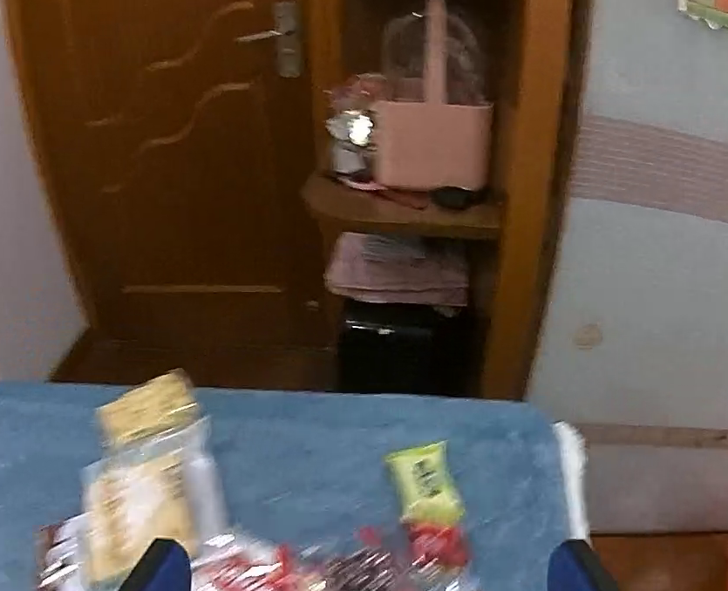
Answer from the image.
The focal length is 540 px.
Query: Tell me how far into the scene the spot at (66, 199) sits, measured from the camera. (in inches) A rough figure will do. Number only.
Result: 56
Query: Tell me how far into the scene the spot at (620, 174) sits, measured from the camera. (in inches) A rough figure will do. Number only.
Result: 25
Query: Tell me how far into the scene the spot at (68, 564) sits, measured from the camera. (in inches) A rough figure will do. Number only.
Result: 13
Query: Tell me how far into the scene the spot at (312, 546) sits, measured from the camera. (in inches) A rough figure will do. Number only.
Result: 15
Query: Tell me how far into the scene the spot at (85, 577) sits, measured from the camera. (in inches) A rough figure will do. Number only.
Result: 13
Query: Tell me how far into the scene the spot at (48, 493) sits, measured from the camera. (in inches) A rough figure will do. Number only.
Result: 16
